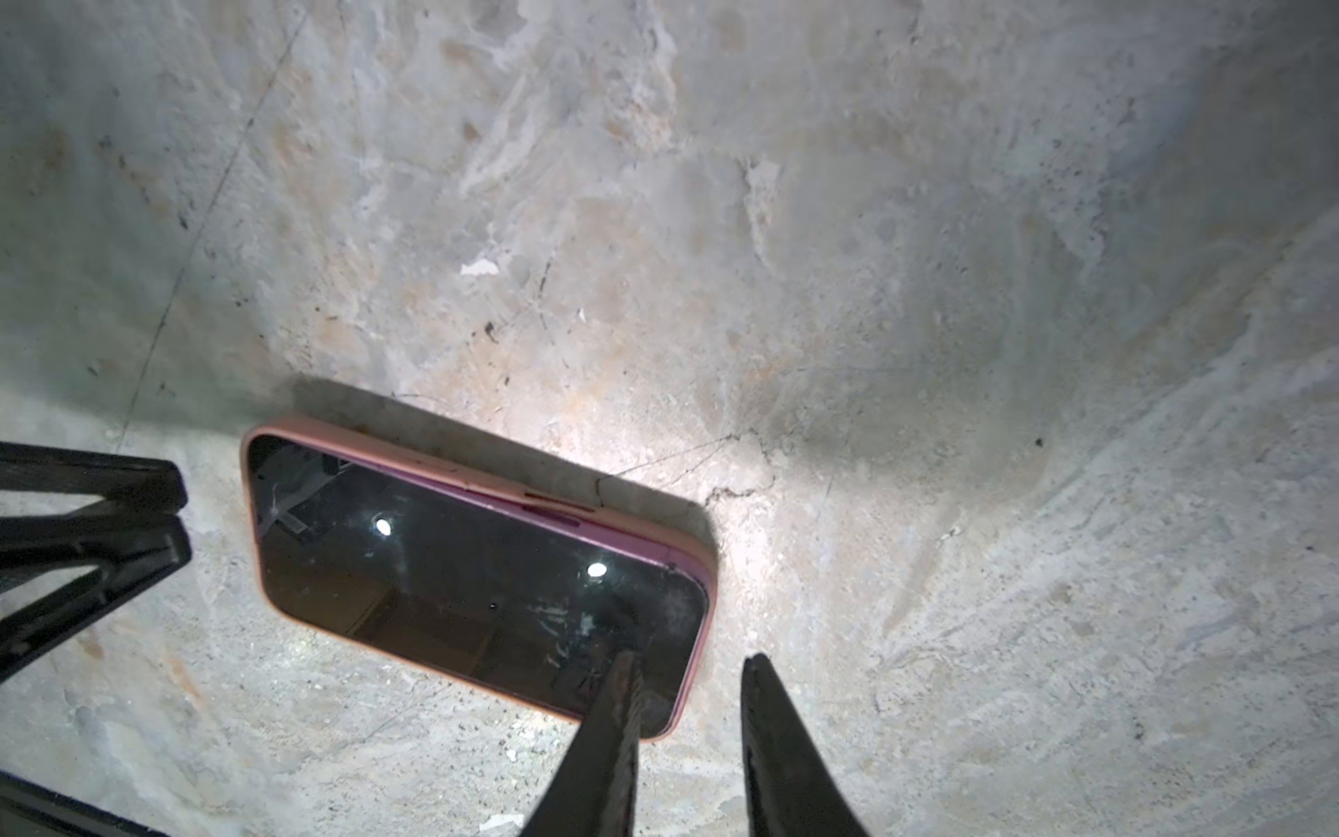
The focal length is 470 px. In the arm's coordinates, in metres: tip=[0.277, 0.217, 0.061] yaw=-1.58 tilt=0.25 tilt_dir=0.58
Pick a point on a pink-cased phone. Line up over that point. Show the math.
Pink-cased phone: at (634, 538)
Going straight down, the gripper lands at: (707, 540)
Gap right in the image ≈ -0.021 m
Gap up in the image ≈ 0.002 m
Image right, in the arm's axes = (cos(yaw), sin(yaw)) = (cos(-1.58), sin(-1.58)) = (-0.009, -1.000)
Image up, in the arm's axes = (-sin(yaw), cos(yaw)) = (1.000, -0.009)
Move = gap right * image right + gap up * image up = -0.021 * (-0.009, -1.000) + 0.002 * (1.000, -0.009) = (0.002, 0.021) m
Target = tip + move = (0.277, 0.217) + (0.002, 0.021) = (0.279, 0.238) m
Distance to move = sqrt(0.002^2 + 0.021^2) = 0.021 m
Lined up before moving (within 0.02 m)? 0.021 >= 0.02, so no
